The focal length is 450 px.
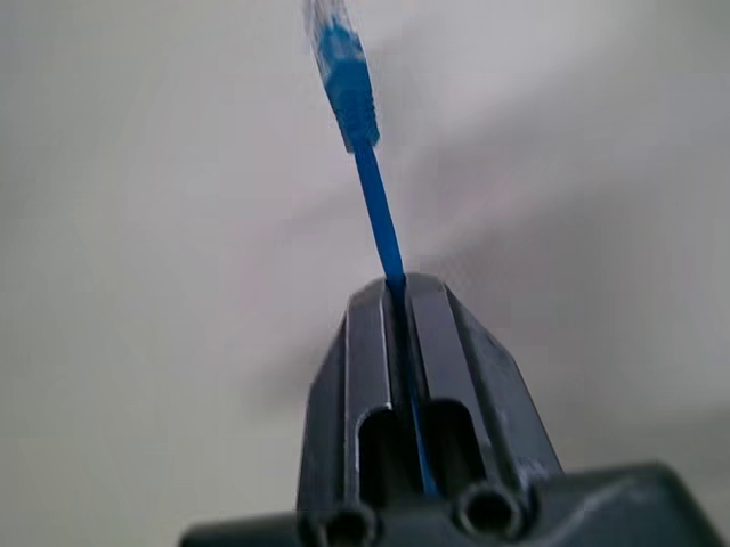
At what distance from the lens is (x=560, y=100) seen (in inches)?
5.40

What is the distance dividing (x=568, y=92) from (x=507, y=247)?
56mm

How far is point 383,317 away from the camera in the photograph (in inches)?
3.13

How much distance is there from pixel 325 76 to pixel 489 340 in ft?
0.21

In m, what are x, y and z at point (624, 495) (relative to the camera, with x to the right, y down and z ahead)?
(0.028, 0.023, 0.046)

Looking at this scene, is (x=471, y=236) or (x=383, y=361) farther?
(x=471, y=236)

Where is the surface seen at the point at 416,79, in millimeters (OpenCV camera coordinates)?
(19, -63, 146)

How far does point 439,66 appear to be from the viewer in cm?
14.7

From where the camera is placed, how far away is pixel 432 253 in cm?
12.7

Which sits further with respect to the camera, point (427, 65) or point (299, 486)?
point (427, 65)

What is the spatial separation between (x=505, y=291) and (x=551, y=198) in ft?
0.10

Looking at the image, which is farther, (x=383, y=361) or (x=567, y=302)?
(x=567, y=302)

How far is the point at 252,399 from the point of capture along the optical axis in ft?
0.43

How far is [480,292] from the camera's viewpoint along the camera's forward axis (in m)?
0.12

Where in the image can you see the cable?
(379, 222)

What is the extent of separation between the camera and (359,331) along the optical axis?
0.08 metres

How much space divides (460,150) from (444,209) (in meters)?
0.02

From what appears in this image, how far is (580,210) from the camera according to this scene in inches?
4.93
